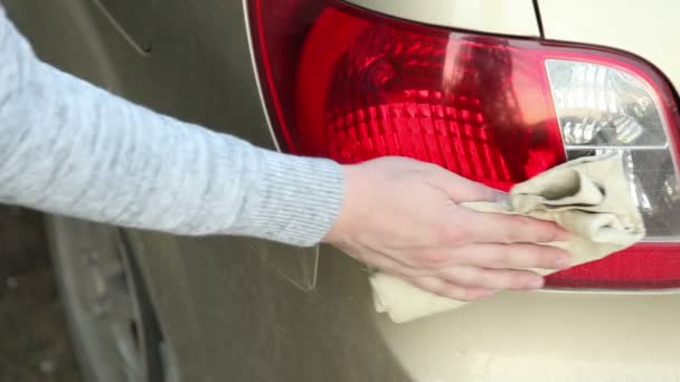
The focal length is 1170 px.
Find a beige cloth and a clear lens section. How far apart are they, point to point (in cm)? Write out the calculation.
Beige cloth: at (551, 200), depth ≈ 89.3 cm
Clear lens section: at (604, 107), depth ≈ 93.0 cm
Gap in the image plane ≈ 8.8 cm
Depth gap = 93.0 − 89.3 = 3.7 cm
Straight-line distance = √(gap in the image plane² + depth gap²) = √(8.8² + 3.7²) = 9.5 cm
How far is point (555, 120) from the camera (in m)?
0.940
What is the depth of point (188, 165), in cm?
87.9
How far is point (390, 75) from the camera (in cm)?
97.9
